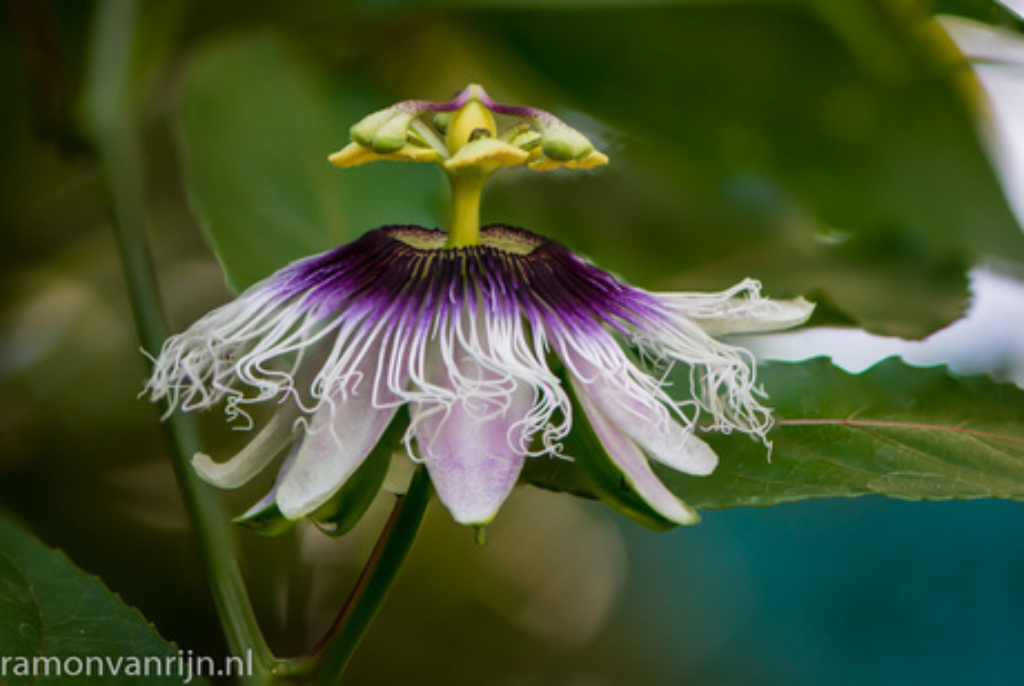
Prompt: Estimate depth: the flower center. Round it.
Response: 20 cm.

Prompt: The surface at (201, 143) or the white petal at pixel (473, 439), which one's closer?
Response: The white petal at pixel (473, 439).

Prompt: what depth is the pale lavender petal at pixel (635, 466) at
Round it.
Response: 18 cm.

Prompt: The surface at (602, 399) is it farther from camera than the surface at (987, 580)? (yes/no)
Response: No.

